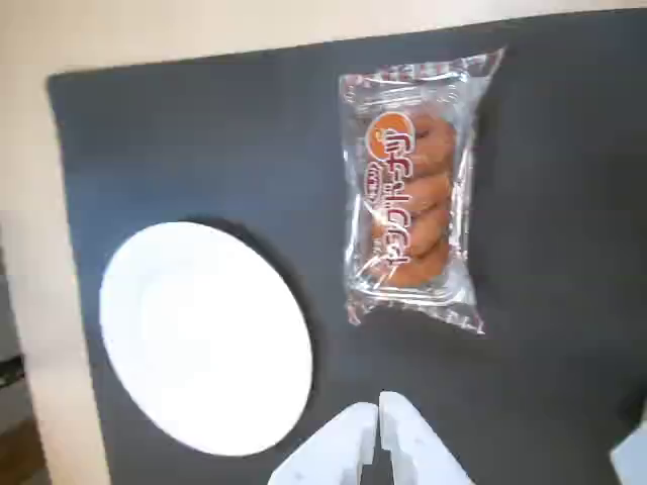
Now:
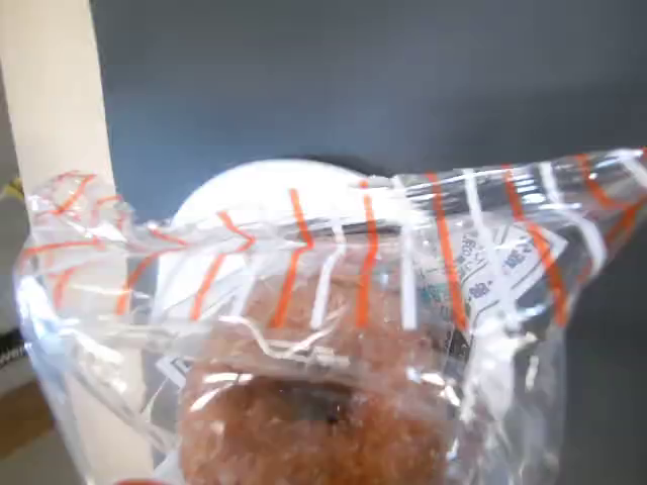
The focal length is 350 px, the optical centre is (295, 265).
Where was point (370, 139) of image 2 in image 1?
[220, 210]
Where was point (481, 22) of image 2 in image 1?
[263, 145]
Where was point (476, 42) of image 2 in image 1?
[263, 156]
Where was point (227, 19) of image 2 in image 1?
[128, 140]
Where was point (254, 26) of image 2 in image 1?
[144, 144]
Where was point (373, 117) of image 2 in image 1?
[219, 197]
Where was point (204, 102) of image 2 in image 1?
[119, 189]
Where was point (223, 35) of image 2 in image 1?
[127, 149]
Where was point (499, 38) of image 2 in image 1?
[274, 153]
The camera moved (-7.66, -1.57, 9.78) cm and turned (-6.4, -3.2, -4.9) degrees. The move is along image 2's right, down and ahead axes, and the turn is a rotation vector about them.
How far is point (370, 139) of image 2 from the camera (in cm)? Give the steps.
Match in image 1: (220, 210)
Lens distortion: small
Without the rotation = (220, 210) rotated by (6.4, 3.2, 4.9) degrees = (245, 164)
Disparity in x = 245 − 370 = -125 px
Pixels from centre = 245 − 295 = -50 px
Depth = (focal length × move right − pixels from centre × move ahead) ÷ disparity = (350 × (-7.66) − (-50) × 9.78) ÷ (-125) = (-2681 − (-489)) ÷ (-125) = -2192 ÷ (-125) = 17.5 cm
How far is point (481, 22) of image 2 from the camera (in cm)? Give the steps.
Match in image 1: (263, 145)
Lens distortion: small
Without the rotation = (263, 145) rotated by (6.4, 3.2, 4.9) degrees = (294, 98)
Disparity in x = 294 − 481 = -187 px
Pixels from centre = 294 − 295 = -1 px
Depth = (focal length × move right − pixels from centre × move ahead) ÷ disparity = (350 × (-7.66) − (-1) × 9.78) ÷ (-187) = (-2681 − (-9.78)) ÷ (-187) = -2671.22 ÷ (-187) = 14.3 cm
